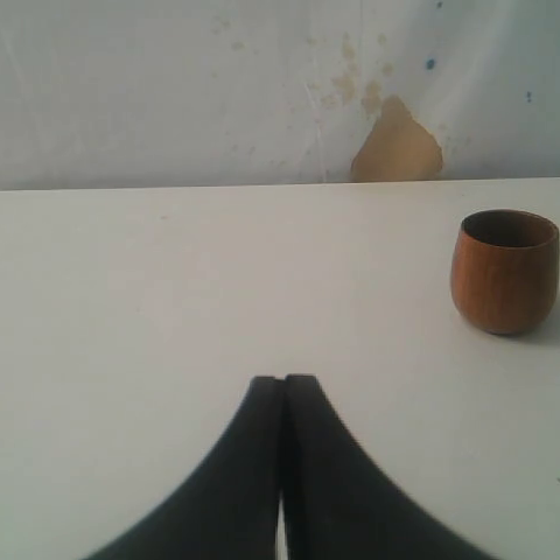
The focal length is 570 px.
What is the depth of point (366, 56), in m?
0.652
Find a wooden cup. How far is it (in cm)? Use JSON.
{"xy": [506, 251], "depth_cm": 38.1}
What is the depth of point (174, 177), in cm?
76.0
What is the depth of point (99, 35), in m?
0.683
